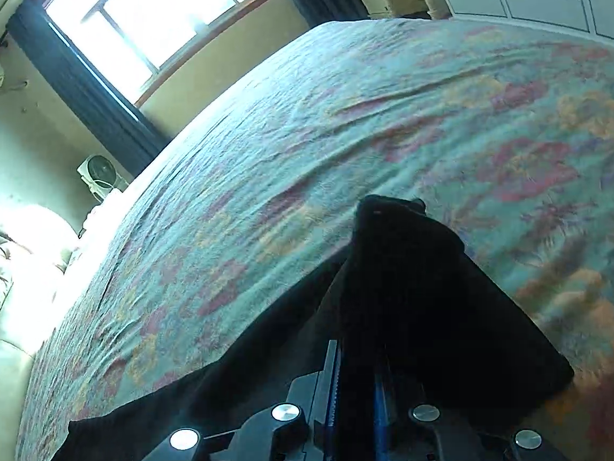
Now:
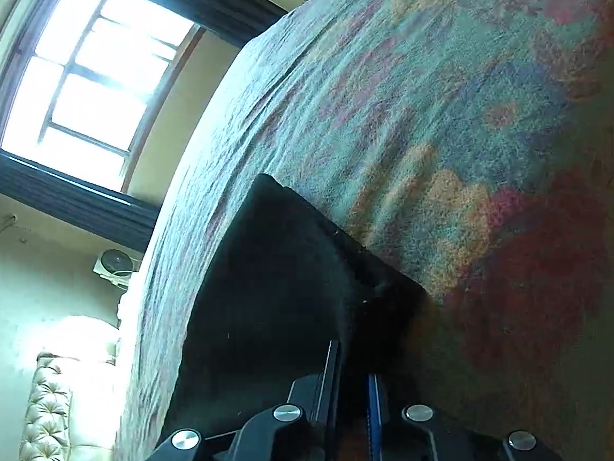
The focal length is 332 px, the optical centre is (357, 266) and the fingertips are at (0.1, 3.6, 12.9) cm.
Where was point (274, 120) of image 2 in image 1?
[397, 137]
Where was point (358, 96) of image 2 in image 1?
[527, 183]
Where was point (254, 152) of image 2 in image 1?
[361, 155]
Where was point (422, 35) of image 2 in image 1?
[595, 165]
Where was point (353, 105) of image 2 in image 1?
[521, 189]
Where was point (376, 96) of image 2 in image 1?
[549, 197]
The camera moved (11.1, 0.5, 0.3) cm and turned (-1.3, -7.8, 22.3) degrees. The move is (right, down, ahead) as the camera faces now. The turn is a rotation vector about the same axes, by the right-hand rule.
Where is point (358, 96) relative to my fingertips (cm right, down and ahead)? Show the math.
In image 1: (527, 183)
Lens distortion: too large to triangulate
Depth by eye: about 17.5 cm
Right of the camera: about 0.0 cm
Down from the camera: about -9.9 cm
Offset = (right, down, depth) - fingertips = (0.0, -9.9, 17.5) - (0.1, 3.6, 12.9) = (-0.1, -13.5, 4.6) cm
Would the fingertips close on that exact spot? no
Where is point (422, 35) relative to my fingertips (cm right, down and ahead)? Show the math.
In image 1: (595, 165)
Lens distortion: too large to triangulate
Depth by eye: about 14.7 cm
Right of the camera: about 3.5 cm
Down from the camera: about -12.7 cm
Offset = (right, down, depth) - fingertips = (3.5, -12.7, 14.7) - (0.1, 3.6, 12.9) = (3.4, -16.3, 1.8) cm
Would the fingertips close on that exact spot? no
